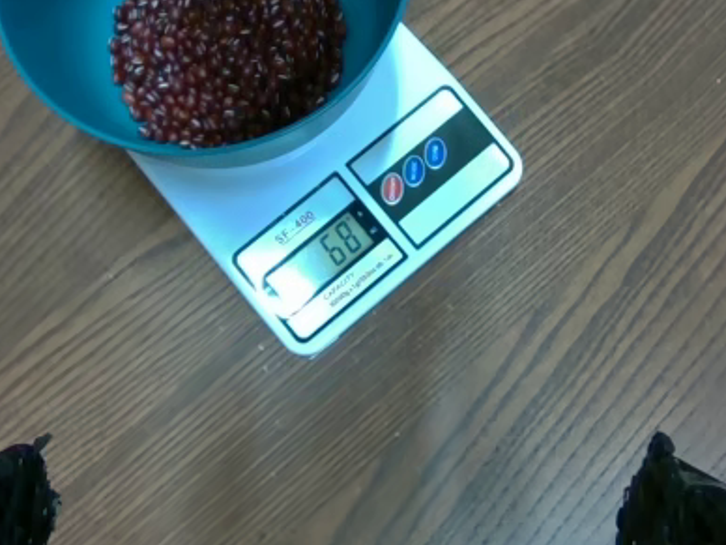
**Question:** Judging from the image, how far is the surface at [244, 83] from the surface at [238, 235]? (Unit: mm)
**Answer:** About 72 millimeters.

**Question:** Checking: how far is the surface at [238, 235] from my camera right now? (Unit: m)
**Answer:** 0.296 meters, roughly.

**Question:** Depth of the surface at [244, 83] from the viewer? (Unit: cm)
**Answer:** Maybe 28.0 centimeters.

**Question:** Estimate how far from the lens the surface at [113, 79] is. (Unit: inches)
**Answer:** Roughly 11.2 inches from the viewpoint.

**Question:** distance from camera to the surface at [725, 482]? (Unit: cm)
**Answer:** 29.9 centimeters, roughly.

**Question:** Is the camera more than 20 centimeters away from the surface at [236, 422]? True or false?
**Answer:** True

